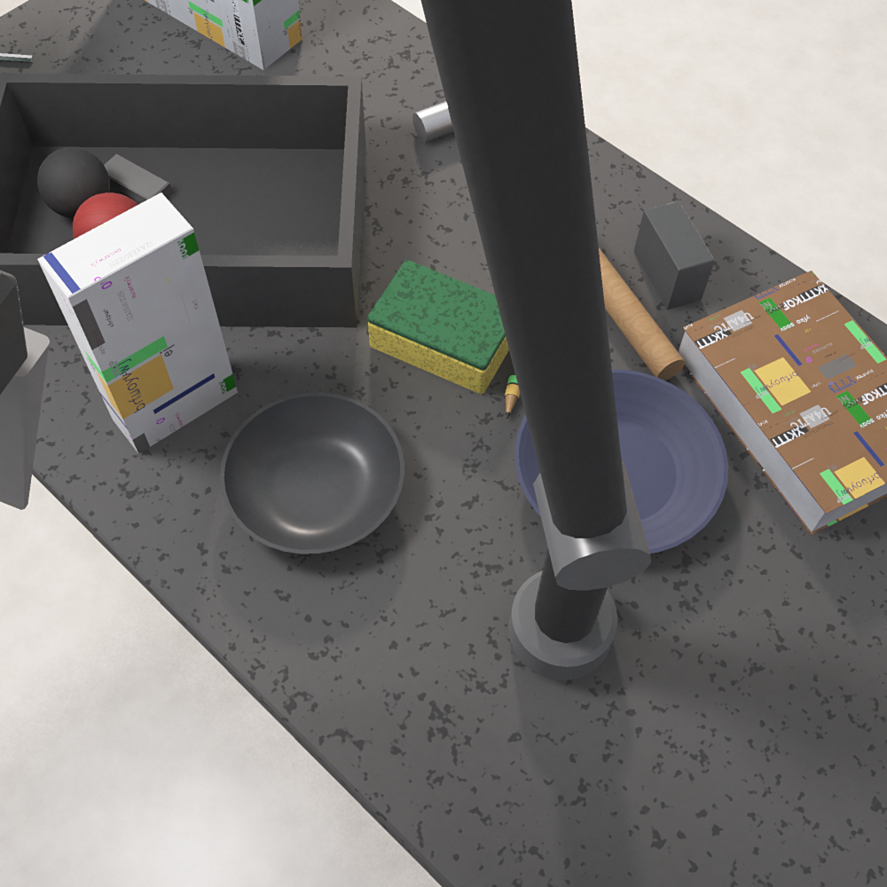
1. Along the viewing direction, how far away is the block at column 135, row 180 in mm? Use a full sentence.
Seen from the camera, the block at column 135, row 180 lies at a depth of 944 millimetres.
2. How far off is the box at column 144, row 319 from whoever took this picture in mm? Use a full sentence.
The box at column 144, row 319 lies at roughly 727 millimetres from the camera.
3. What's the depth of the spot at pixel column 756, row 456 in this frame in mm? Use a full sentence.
The photo places the spot at pixel column 756, row 456 at a depth of 833 millimetres.
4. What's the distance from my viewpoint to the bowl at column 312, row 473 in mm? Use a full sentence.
The bowl at column 312, row 473 is at a depth of 820 millimetres.
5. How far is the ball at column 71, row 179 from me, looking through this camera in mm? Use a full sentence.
From the lens, the ball at column 71, row 179 is about 892 millimetres away.
